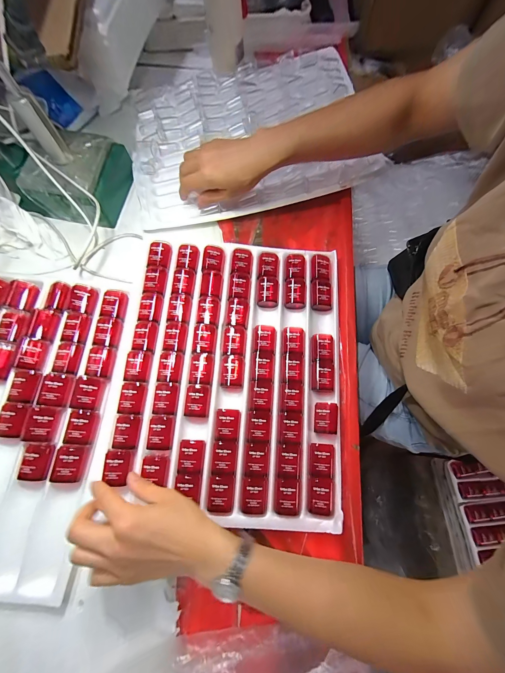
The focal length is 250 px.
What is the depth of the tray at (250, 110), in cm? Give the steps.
Endpoints: (141, 214), (386, 159)
Real size: about 43.4 cm
Apparent size = sqrt((386 - 141)^2 + (214 - 159)^2) = 251 px
Depth = focal length * real size / apparent size = 250 * 43.4 / 251 = 43.2 cm
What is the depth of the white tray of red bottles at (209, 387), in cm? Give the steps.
Endpoints: (233, 247), (233, 528)
Real size: about 38.8 cm
Apparent size = 528 - 247 = 281 px
Depth = focal length * real size / apparent size = 250 * 38.8 / 281 = 34.5 cm
